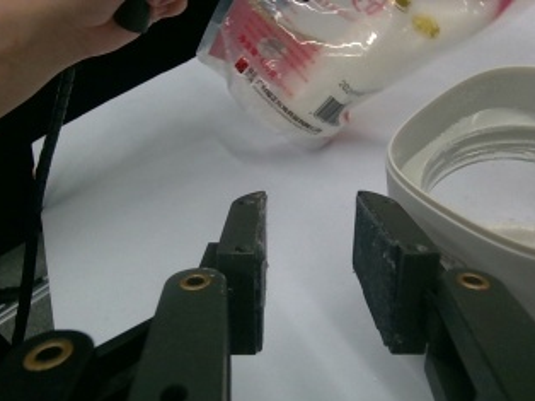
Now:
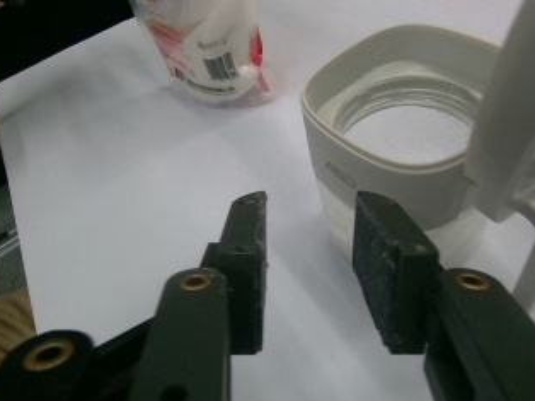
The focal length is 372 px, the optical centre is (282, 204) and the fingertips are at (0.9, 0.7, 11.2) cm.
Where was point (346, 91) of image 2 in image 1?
[430, 146]
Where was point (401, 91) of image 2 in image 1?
[497, 143]
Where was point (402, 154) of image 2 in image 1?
[484, 212]
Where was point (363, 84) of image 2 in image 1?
[450, 137]
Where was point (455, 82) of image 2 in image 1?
out of view
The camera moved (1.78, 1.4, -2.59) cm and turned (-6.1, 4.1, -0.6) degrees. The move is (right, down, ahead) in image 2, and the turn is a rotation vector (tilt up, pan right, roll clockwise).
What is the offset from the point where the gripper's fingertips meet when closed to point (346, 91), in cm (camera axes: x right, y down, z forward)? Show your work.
In image 1: (430, 146)
Lens distortion: small
With the camera's turn undone = (430, 146) rotated by (6.1, -4.1, 0.6) degrees = (404, 108)
Disparity in x = 404 − 346 = 58 px
Pixels from centre = 404 − 282 = 122 px
Depth = (focal length × move right − pixels from centre × move ahead) / disparity = (372 × 1.78 − 122 × (-2.59)) / 58 = (662.16 − (-315.98)) / 58 = 978.14 / 58 = 16.9 cm
Right of the camera = (x − centre x) × depth / focal length = (346 − 282) × 16.9 / 372 = 2.9 cm
Down from the camera = (y − centre y) × depth / focal length = (91 − 204) × 16.9 / 372 = -5.1 cm
From the fingertips = (right, down, depth) − fingertips = (2.9, -5.1, 16.9) − (0.9, 0.7, 11.2) = (2.0, -5.8, 5.7) cm
Between the fingers? no
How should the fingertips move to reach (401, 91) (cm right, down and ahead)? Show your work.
In image 1: (497, 143)
Lens distortion: small
With the camera's turn undone = (497, 143) rotated by (6.1, -4.1, 0.6) degrees = (468, 107)
Disparity in x = 468 − 401 = 67 px
Pixels from centre = 468 − 282 = 186 px
Depth = (focal length × move right − pixels from centre × move ahead) / disparity = (372 × 1.78 − 186 × (-2.59)) / 67 = (662.16 − (-481.74)) / 67 = 1143.9 / 67 = 17.1 cm
Right of the camera = (x − centre x) × depth / focal length = (401 − 282) × 17.1 / 372 = 5.5 cm
Down from the camera = (y − centre y) × depth / focal length = (91 − 204) × 17.1 / 372 = -5.2 cm
From the fingertips = (right, down, depth) − fingertips = (5.5, -5.2, 17.1) − (0.9, 0.7, 11.2) = (4.6, -5.9, 5.9) cm
Between the fingers? no
